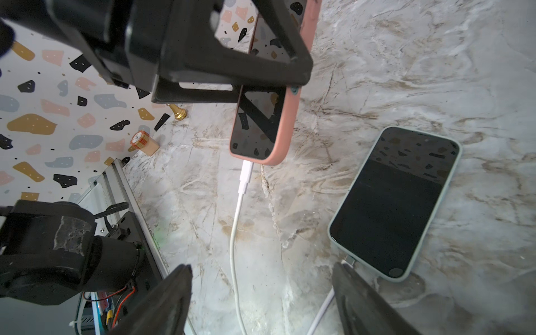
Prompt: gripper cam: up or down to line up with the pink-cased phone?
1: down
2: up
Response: 2

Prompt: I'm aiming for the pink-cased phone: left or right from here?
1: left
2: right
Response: 2

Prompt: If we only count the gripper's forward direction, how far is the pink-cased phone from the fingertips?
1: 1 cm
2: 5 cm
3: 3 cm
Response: 2

